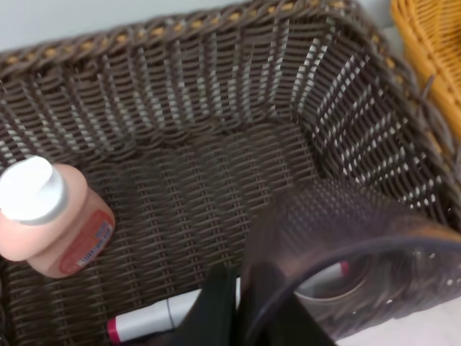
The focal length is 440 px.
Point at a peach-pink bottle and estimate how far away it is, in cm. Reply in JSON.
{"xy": [56, 225], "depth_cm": 21.2}
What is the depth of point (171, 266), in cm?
29.8
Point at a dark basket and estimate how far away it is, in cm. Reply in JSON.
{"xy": [189, 117], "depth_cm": 31.8}
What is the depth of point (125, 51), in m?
0.262
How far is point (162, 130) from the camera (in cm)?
31.8
